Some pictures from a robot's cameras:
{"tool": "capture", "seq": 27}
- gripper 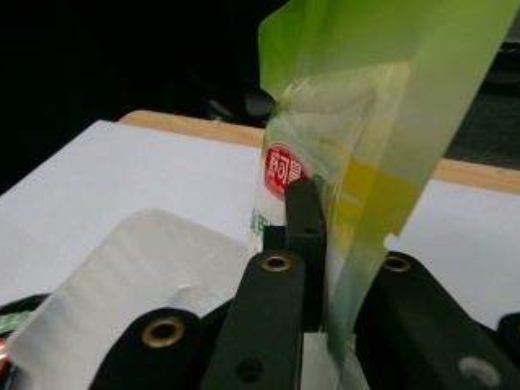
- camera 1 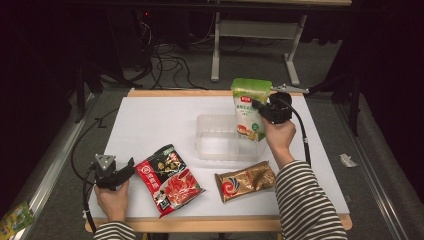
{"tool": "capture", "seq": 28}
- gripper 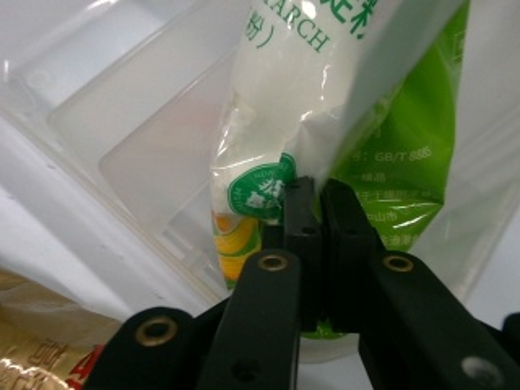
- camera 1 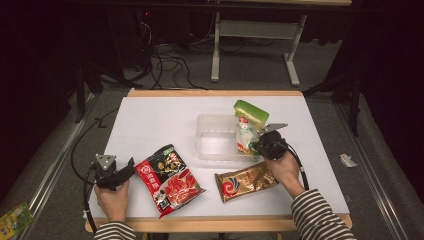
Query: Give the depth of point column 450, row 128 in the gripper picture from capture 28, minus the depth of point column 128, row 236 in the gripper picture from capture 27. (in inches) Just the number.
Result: -6.7
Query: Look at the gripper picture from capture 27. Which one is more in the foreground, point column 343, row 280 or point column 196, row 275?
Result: point column 343, row 280
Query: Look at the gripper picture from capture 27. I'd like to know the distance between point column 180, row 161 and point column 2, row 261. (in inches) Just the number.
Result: 8.9
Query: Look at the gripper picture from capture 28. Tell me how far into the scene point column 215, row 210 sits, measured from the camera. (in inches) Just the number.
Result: 4.1
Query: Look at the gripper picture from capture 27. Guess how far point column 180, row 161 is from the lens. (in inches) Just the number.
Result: 18.3
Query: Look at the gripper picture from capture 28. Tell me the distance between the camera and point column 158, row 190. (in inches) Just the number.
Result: 6.8
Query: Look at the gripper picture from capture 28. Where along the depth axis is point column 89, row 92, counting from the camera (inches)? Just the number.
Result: 7.8
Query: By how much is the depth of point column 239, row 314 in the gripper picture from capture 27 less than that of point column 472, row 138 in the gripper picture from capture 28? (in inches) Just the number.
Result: 5.0
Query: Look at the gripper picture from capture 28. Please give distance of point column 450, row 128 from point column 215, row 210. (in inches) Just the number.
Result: 2.8
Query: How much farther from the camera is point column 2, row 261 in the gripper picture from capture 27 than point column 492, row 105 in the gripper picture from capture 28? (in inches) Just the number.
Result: 8.3
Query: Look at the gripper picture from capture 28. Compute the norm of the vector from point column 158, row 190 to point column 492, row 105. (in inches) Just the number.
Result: 7.7
